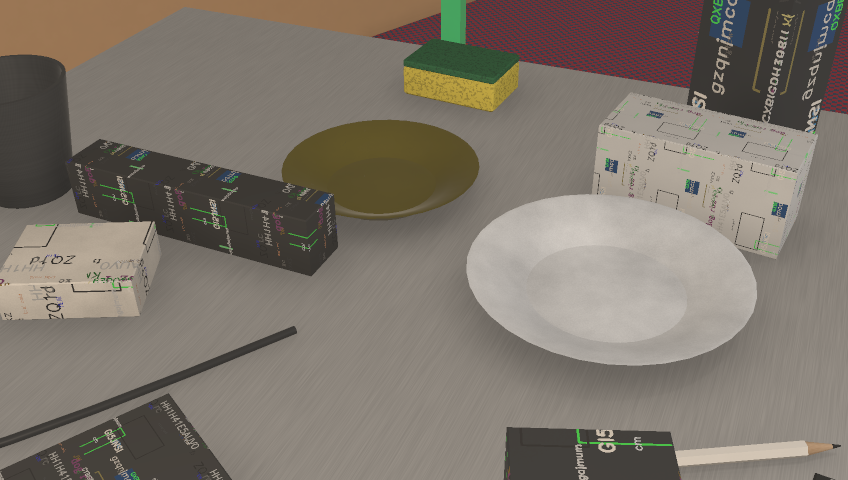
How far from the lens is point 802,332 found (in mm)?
562

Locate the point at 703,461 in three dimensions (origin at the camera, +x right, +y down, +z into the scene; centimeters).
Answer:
(14.4, 11.4, 47.1)

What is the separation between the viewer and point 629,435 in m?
0.369

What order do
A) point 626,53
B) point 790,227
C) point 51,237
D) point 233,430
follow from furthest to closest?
point 626,53 > point 790,227 > point 51,237 > point 233,430

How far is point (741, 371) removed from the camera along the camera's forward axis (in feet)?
1.752

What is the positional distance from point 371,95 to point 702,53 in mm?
300

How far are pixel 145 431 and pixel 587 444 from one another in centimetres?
21.1

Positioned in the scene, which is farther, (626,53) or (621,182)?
(626,53)

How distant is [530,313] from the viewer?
1.868 ft

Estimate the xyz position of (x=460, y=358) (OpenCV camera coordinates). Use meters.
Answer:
(0.022, 0.071, 0.546)

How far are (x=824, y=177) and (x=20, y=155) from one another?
605mm

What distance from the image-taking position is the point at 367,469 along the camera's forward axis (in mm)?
477

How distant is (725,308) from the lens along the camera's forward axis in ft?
1.833

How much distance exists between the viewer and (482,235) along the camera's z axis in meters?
0.615

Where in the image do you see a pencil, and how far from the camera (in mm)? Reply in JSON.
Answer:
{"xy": [750, 453], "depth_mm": 473}

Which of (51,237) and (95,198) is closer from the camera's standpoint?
(51,237)

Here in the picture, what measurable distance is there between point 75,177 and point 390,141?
0.242 metres

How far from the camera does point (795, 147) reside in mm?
613
